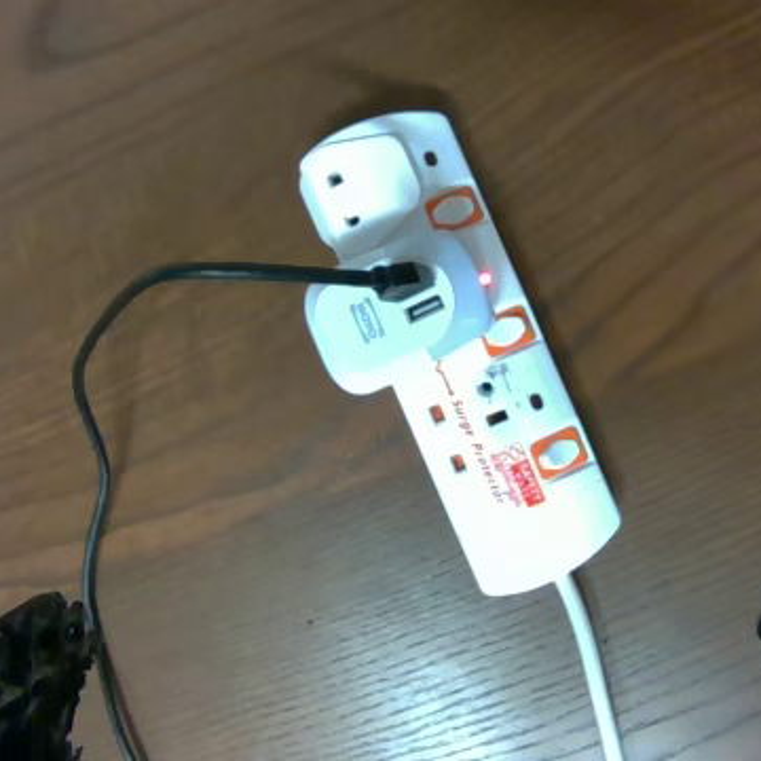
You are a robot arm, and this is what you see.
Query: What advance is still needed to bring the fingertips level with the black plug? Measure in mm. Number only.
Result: 168
